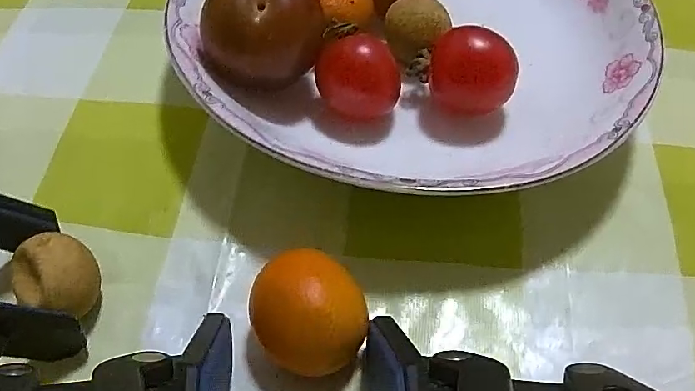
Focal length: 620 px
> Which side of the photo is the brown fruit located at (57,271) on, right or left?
left
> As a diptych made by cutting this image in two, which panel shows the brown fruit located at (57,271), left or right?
left
